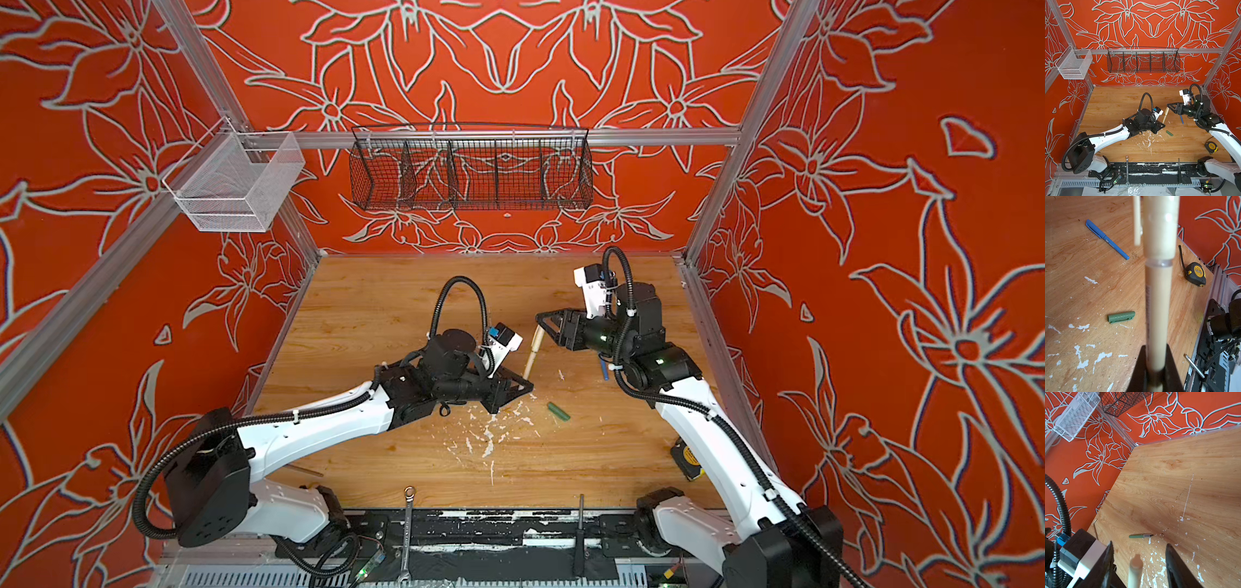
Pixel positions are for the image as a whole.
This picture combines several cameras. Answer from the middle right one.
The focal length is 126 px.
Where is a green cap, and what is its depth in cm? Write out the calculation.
Location: (1121, 317)
Edge pixels: (1107, 319), (1135, 314)
Size in the image = sqrt((1135 - 1107)^2 + (319 - 314)^2) = 28 px
Actual size ≈ 5.7 cm
Depth = focal length * actual size / size in the image = 126 * 5.7 / 28 = 25.7 cm
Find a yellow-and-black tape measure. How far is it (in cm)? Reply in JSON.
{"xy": [1196, 273], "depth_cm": 41.7}
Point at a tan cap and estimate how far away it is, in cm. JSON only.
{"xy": [1161, 216], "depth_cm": 4.3}
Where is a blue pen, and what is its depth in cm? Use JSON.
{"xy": [1106, 238], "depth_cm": 32.8}
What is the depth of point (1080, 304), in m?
0.24
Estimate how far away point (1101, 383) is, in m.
0.21
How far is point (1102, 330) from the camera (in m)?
0.24
